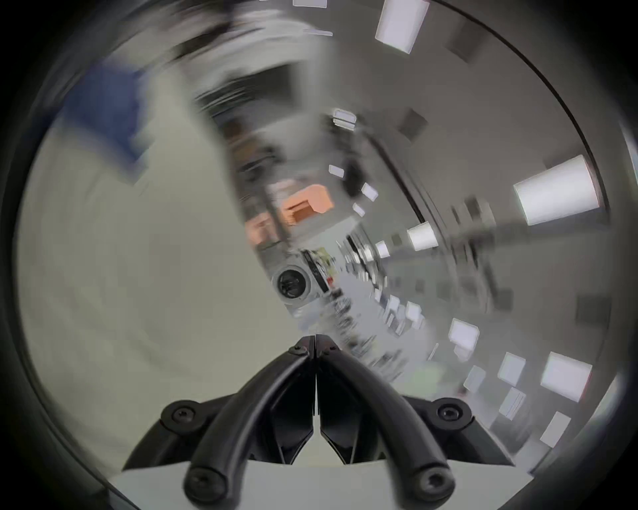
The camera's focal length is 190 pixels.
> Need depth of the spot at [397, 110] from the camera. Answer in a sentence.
The spot at [397, 110] has a depth from the camera of 4557 mm.
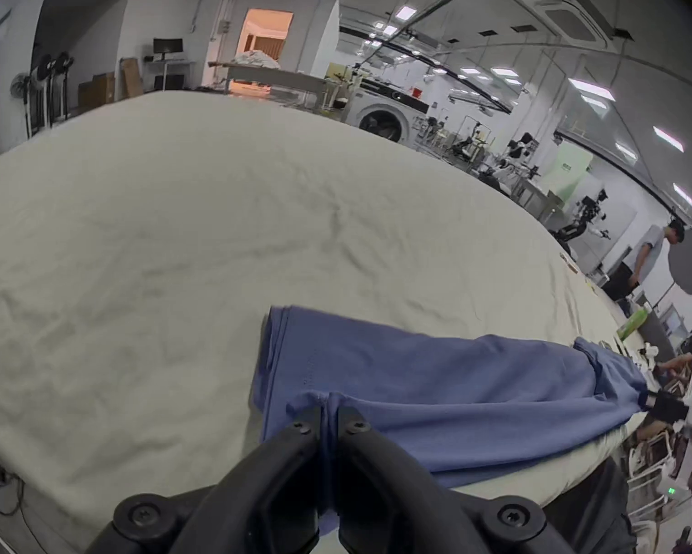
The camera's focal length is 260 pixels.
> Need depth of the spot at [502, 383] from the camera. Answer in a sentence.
The spot at [502, 383] has a depth from the camera of 190 mm.
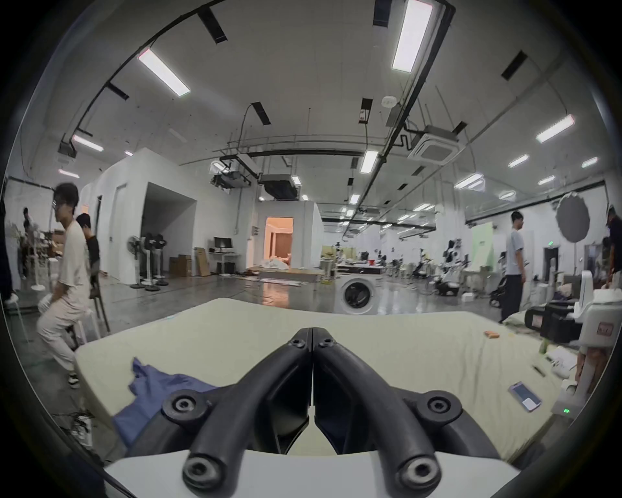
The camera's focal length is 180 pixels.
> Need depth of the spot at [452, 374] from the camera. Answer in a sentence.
The spot at [452, 374] has a depth from the camera of 422 mm.
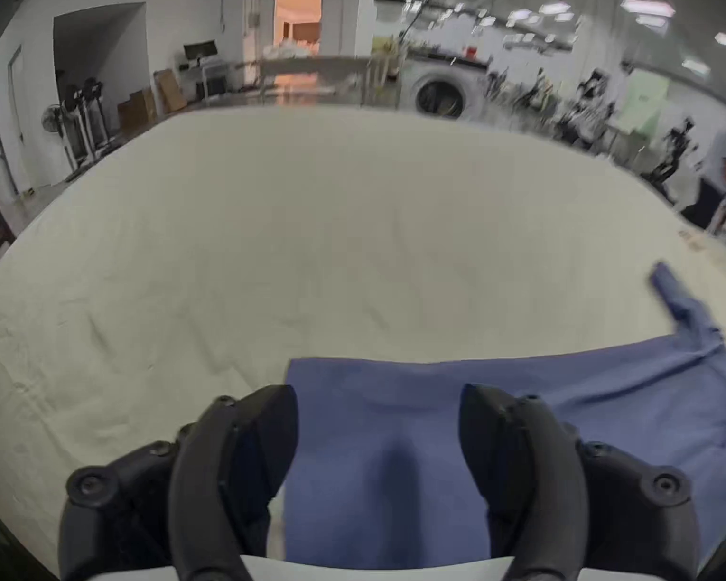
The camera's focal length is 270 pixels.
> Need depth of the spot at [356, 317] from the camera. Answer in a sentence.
The spot at [356, 317] has a depth from the camera of 219 mm.
